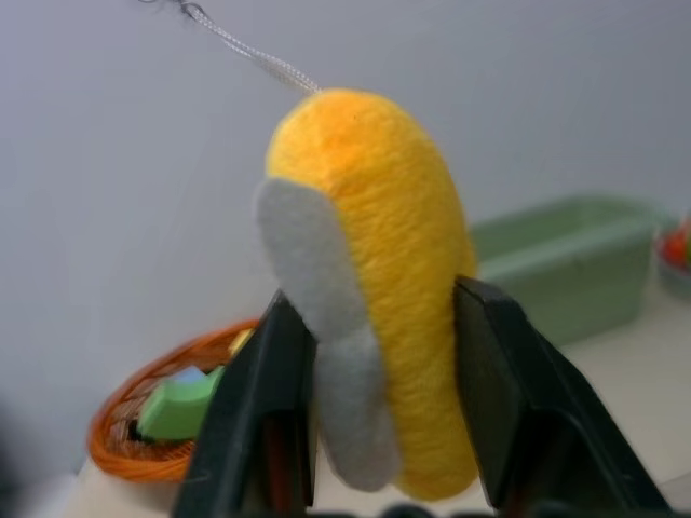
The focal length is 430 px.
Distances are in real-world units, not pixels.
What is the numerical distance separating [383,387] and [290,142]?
0.05 meters

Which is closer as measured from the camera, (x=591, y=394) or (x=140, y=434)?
(x=591, y=394)

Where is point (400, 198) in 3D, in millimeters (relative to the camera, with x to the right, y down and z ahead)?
(11, -12, 84)

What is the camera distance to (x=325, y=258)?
77 mm

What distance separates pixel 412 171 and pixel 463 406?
1.94 inches

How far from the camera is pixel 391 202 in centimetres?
8.3

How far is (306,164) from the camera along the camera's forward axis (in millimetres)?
84

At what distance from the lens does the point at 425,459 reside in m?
0.09

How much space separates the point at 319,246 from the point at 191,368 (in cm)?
51.6

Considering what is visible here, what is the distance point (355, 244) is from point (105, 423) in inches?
20.08

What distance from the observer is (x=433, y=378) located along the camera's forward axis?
3.40 inches

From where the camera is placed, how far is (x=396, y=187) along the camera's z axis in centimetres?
8.4

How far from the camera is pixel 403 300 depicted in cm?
8.2

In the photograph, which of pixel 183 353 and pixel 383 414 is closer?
pixel 383 414

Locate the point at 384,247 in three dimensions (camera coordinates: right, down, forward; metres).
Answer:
(0.008, -0.002, 0.081)

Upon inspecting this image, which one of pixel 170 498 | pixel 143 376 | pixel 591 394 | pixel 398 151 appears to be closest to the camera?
pixel 591 394

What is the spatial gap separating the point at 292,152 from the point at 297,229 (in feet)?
0.06

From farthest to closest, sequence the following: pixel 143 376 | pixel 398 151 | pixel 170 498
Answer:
pixel 143 376, pixel 170 498, pixel 398 151

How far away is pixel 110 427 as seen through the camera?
47.2 cm

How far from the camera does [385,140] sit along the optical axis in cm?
8.7

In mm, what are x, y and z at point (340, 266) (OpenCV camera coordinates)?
(-1, 1, 79)

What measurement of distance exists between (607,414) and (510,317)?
21mm

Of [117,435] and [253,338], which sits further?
[117,435]
